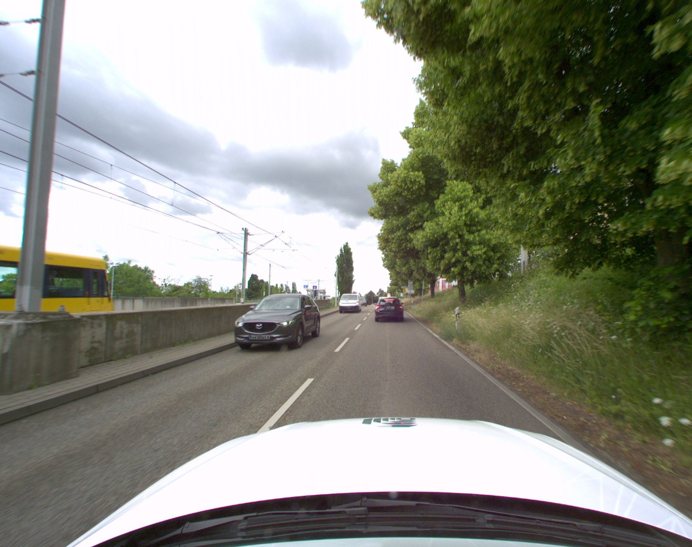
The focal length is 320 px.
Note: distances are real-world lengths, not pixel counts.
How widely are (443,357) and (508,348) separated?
1.54 meters

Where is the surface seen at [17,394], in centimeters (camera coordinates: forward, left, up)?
(529, 476, -178)

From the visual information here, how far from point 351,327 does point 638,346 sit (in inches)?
500

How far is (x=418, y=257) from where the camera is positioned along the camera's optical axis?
20.6m

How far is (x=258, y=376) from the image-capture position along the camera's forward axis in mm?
6505

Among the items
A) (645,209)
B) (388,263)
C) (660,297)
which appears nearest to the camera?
(645,209)

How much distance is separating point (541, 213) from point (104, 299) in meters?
17.5

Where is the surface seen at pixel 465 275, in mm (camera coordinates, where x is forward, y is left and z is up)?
(14714, -5676, -105)

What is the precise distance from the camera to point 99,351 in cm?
731

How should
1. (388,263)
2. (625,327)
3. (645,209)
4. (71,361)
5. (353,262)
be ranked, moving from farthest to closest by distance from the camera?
(353,262) > (388,263) > (71,361) > (625,327) > (645,209)

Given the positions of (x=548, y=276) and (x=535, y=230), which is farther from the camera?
(x=548, y=276)

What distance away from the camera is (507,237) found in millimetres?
5645

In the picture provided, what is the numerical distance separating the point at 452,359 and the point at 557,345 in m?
2.28

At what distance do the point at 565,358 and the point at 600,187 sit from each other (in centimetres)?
289

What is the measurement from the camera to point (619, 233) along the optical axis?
377 centimetres

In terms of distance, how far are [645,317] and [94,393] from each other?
29.6 ft

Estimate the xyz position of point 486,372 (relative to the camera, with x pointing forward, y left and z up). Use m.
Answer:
(6.02, -2.79, -1.93)

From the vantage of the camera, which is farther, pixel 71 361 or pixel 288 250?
pixel 288 250

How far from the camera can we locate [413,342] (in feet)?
34.2

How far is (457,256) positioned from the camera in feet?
47.6

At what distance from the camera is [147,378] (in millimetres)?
6788

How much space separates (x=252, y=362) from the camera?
314 inches

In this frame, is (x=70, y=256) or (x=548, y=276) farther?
(x=70, y=256)
